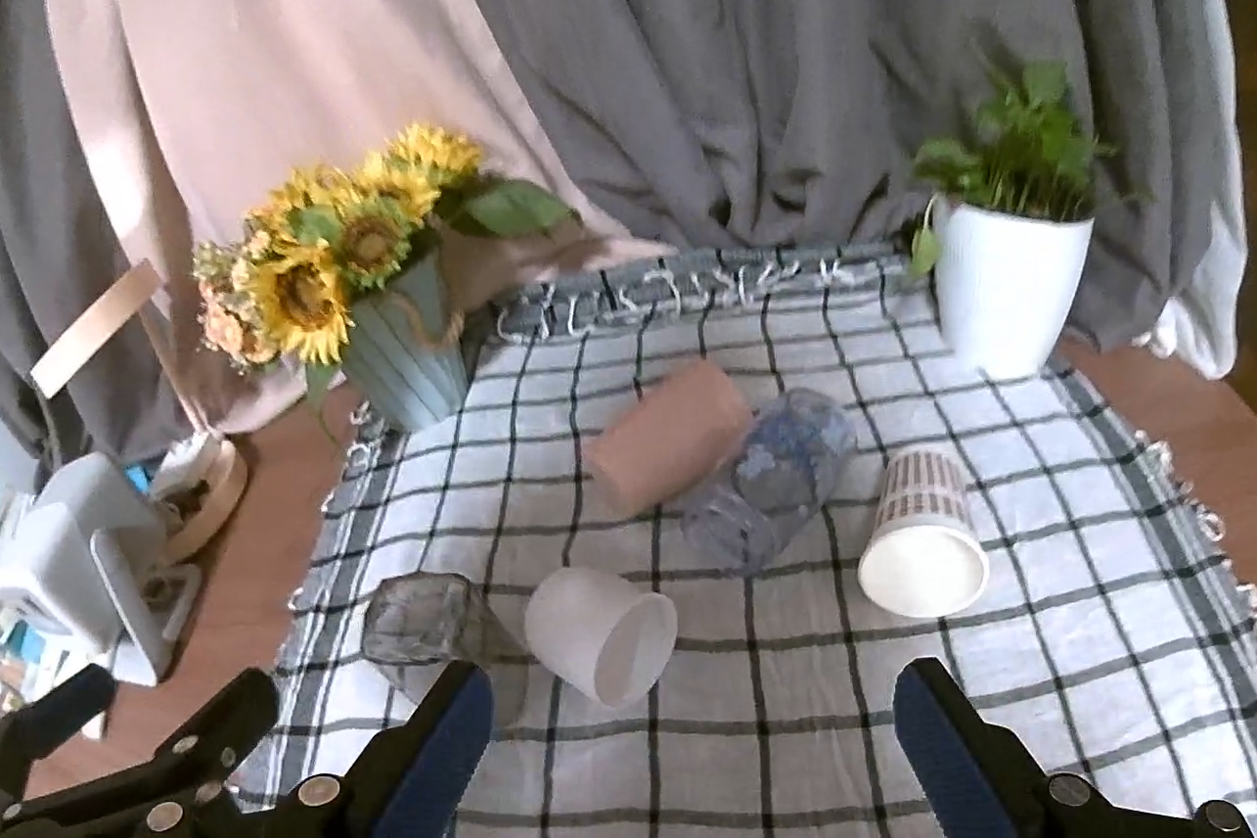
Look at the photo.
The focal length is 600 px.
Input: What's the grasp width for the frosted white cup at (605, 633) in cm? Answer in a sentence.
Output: I'd put it at 8.3 cm.
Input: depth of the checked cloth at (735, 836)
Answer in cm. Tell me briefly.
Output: Approximately 26.7 cm.
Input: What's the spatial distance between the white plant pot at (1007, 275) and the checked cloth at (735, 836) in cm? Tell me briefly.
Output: Close to 42.3 cm.
